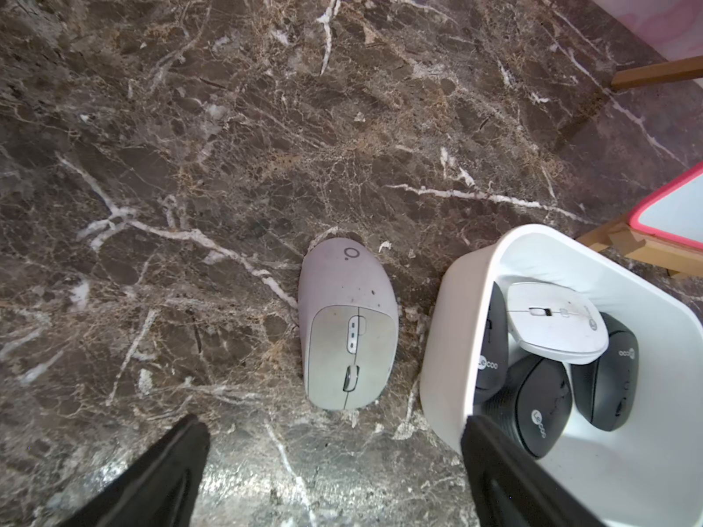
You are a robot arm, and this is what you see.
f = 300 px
is pixel x=444, y=241 nearer to camera compared to pixel x=611, y=113
Answer yes or no.
Answer:
Yes
What's the distance from my viewpoint to pixel x=647, y=174?
Answer:
Close to 15.0 inches.
What's the camera's distance to pixel x=501, y=356?
Answer:
Somewhere near 9.0 inches.
How long would a straight line from pixel x=444, y=241 to pixel x=501, y=356 be?
Answer:
approx 3.7 inches
Guess how far pixel x=463, y=492 is from the lens.
Answer:
About 9.3 inches from the camera.
